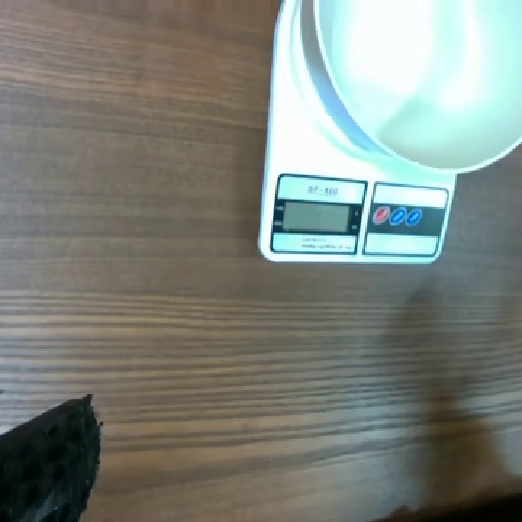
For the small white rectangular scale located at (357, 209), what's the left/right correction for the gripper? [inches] 1 to the right
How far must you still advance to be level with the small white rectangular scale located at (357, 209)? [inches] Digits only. 10
